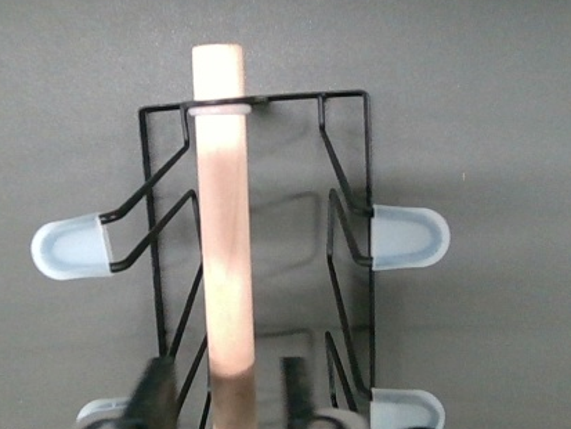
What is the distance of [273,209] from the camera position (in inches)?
12.73

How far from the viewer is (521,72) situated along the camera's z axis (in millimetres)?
310

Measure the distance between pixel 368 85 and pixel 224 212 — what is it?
0.193 m

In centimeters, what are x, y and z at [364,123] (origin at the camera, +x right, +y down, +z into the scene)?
(4.6, -5.3, 31.3)

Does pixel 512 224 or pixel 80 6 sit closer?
pixel 80 6

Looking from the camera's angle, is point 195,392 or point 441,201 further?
point 195,392

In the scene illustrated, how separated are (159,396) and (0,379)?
257 mm

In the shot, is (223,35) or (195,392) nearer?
(223,35)

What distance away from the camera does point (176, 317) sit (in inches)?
13.20

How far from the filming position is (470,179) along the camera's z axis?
32.1cm

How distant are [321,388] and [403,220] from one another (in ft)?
0.677

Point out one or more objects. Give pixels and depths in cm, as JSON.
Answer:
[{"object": "handle", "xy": [227, 285], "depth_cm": 14.8}]

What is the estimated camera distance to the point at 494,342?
340mm

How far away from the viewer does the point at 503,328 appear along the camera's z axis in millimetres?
338

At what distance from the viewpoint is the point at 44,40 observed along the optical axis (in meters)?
0.303

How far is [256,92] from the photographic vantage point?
1.016 feet

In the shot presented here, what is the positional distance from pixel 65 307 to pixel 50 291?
0.56 inches

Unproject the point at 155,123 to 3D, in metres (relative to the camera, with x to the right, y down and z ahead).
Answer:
(-0.077, -0.053, 0.313)
